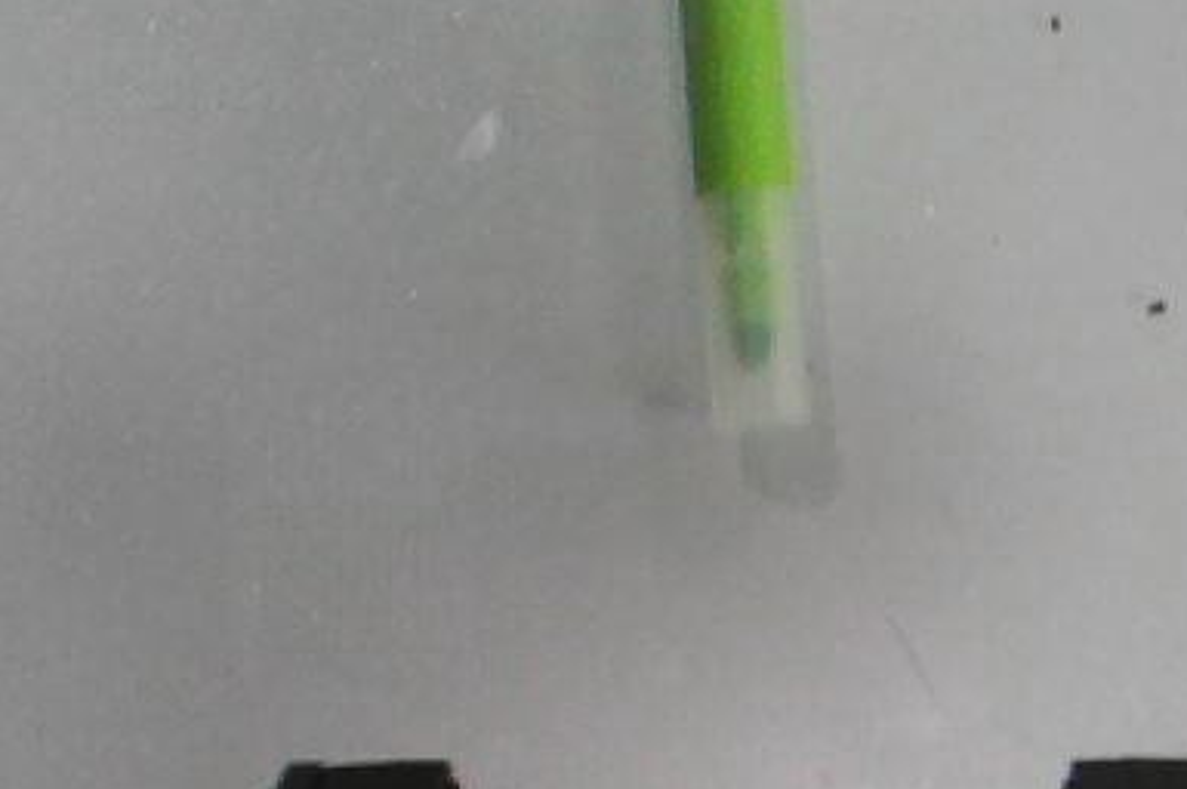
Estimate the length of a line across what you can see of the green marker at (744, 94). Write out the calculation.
Real span ≈ 1.6 cm
Opposite edges: (690, 98), (788, 91)
Span in pixels = √((788 - 690)² + (98 - 91)²) = 98 px
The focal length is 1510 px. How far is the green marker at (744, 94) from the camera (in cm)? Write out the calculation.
Distance = focal length · real span / span in pixels = 1510 · 1.6 / 98 = 24.7 cm
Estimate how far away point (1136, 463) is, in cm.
24.7
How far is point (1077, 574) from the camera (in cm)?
24.6
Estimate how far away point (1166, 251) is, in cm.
24.9
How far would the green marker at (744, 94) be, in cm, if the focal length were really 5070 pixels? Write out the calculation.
Distance = focal length · real span / span in pixels = 5070 · 1.6 / 98 = 82.8 cm
